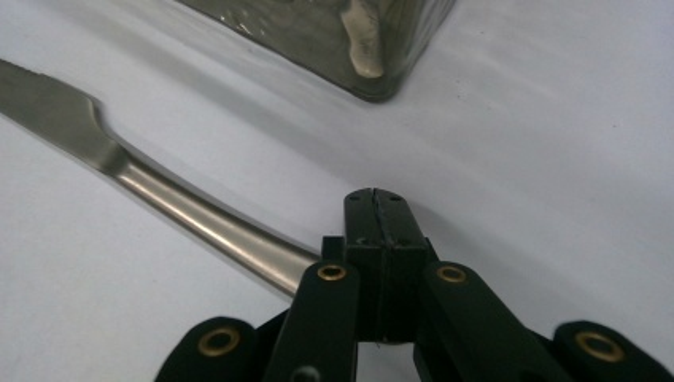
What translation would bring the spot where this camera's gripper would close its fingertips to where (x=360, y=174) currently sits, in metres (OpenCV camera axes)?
(-0.001, -0.012, 0.009)

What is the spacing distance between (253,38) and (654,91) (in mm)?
154

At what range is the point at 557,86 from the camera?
0.430ft

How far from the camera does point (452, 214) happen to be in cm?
11.7

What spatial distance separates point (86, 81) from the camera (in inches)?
5.14

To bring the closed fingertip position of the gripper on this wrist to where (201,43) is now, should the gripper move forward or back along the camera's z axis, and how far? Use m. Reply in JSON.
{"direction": "forward", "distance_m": 0.023}

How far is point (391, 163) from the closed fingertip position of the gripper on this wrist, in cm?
2.2

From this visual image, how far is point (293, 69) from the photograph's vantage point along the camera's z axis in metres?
0.132

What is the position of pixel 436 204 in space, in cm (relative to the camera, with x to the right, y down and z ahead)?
(3.4, 0.5, 11.8)

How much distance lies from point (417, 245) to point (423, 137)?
0.062 meters

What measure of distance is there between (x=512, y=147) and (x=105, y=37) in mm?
163

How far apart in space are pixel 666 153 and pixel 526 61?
58mm

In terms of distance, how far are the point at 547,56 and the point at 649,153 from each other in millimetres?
50

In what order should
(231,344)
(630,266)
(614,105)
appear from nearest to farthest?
(231,344)
(630,266)
(614,105)

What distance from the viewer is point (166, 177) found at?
0.395ft

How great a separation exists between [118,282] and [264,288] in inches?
1.91

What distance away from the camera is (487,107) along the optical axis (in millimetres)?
129

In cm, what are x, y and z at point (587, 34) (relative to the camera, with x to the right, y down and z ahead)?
(10.1, -6.3, 13.8)

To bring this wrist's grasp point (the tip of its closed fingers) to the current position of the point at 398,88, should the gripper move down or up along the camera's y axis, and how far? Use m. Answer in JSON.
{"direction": "up", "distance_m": 0.045}

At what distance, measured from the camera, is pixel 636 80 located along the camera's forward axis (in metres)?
0.131

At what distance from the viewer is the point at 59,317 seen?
0.342 ft

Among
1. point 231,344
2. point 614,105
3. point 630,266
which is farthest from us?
point 614,105

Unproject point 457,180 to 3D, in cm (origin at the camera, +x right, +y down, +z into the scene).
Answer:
(4.2, -0.4, 12.0)

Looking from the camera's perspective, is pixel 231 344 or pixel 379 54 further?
pixel 379 54

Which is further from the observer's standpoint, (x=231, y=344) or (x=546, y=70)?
(x=546, y=70)

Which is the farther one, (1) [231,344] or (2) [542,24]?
(2) [542,24]

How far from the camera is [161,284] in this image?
0.359ft
